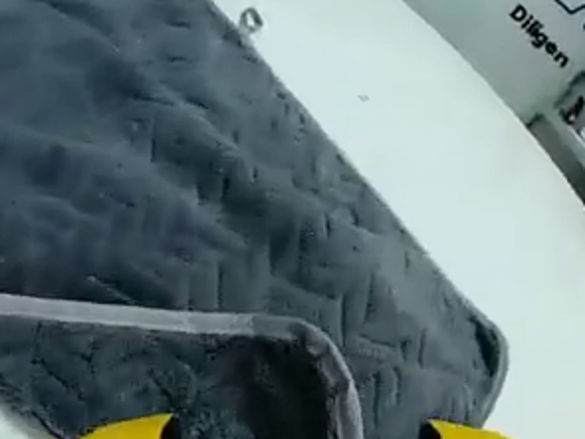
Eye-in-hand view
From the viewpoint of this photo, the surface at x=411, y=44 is 0.681 m away.
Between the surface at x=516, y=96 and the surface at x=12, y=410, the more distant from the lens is the surface at x=516, y=96.
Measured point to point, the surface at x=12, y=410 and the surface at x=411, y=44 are 0.752 m apart.
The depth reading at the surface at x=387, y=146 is 0.392 m.
